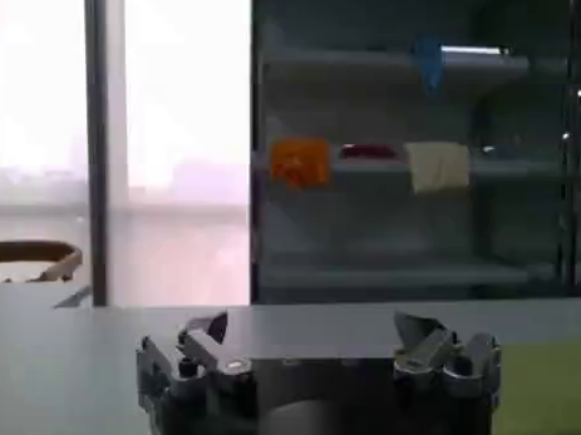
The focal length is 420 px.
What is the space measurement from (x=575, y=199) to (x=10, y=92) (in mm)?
2217

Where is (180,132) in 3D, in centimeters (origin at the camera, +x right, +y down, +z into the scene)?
(-48.5, -37.4, 181.2)

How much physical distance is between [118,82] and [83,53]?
0.654 feet

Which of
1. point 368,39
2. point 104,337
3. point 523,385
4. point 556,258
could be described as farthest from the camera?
point 368,39

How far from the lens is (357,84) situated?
5.034 feet

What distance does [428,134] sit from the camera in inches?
67.72

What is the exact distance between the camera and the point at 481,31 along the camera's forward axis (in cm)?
166.2

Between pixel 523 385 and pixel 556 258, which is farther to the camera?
pixel 556 258

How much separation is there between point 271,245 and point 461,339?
43.75 inches

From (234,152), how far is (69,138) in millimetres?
734

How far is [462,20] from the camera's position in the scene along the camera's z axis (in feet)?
5.609

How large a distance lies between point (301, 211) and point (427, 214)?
51.9cm

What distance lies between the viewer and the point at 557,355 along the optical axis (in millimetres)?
522

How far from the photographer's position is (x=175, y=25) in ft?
5.871

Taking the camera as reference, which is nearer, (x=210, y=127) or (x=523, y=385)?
(x=523, y=385)

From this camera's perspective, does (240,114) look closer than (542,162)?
No

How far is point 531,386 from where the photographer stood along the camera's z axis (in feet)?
1.464

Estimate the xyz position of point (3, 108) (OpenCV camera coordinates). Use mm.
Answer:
(-1260, -479, 1793)

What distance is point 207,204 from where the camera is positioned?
182.7 centimetres

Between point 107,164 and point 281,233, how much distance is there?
2.770 ft

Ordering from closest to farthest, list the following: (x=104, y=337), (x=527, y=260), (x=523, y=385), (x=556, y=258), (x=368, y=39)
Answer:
(x=523, y=385) → (x=104, y=337) → (x=556, y=258) → (x=527, y=260) → (x=368, y=39)

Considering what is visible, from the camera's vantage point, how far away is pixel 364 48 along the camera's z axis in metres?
1.691

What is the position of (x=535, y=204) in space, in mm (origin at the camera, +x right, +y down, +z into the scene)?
(821, -42, 1388)
